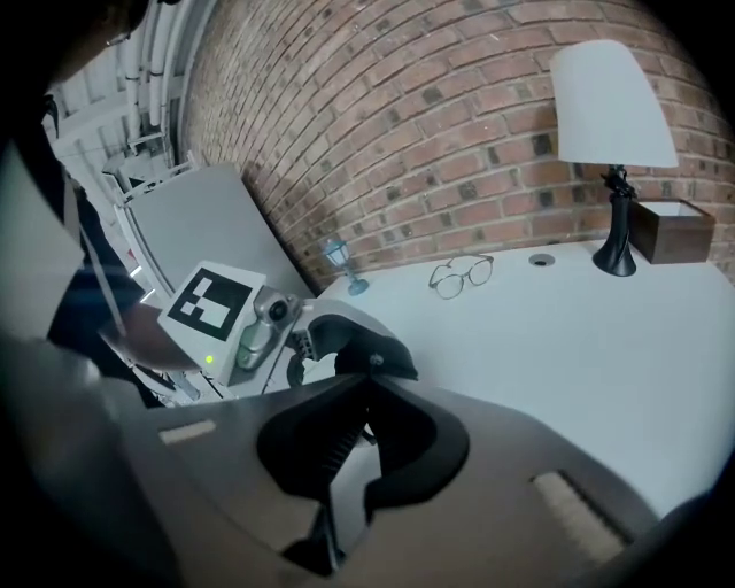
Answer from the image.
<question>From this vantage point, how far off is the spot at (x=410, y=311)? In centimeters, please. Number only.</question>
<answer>37.2</answer>
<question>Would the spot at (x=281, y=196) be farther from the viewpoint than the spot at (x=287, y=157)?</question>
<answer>Yes</answer>
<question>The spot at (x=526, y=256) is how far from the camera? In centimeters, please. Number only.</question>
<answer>32.0</answer>
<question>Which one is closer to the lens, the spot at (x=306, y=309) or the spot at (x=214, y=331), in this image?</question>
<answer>spot at (x=214, y=331)</answer>
